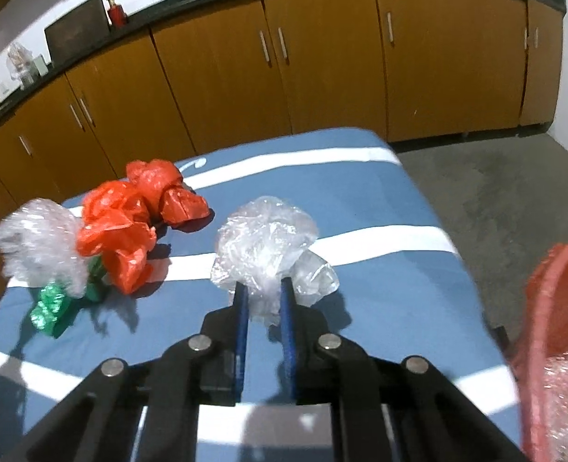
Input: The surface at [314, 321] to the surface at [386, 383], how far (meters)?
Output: They're about 0.033 m apart.
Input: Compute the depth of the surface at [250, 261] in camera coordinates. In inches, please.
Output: 4.9 in, roughly.
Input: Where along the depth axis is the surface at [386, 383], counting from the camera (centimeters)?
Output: It's about 6.7 cm away.
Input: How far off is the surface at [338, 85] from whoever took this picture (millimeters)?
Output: I'd say 897 mm.
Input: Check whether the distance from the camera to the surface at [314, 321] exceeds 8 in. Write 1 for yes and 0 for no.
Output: 0
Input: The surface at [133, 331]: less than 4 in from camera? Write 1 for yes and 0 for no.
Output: 0
